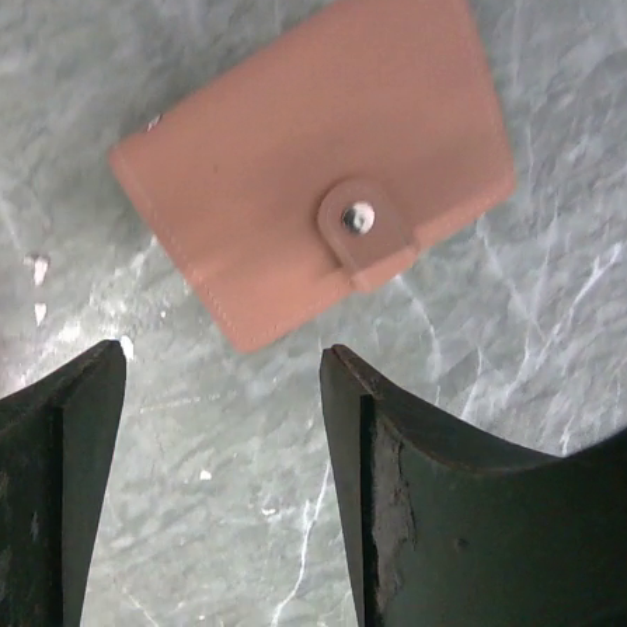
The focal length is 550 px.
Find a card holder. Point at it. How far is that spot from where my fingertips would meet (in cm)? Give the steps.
Where the fingertips would meet: at (231, 348), depth ~ 14.9 cm
Card holder: at (299, 181), depth ~ 15.7 cm
Forward = object depth - fingertip depth = 15.7 - 14.9 = 0.8 cm
Right of the fingertips ~ 1.9 cm
Down from the fingertips ~ -4.7 cm
Total distance = sqrt(forward**2 + right**2 + down**2) = sqrt(0.8**2 + 1.9**2 + (-4.7)**2) = 5.1 cm
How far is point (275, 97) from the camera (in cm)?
14.9
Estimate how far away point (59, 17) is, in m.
0.150
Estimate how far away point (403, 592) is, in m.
0.088
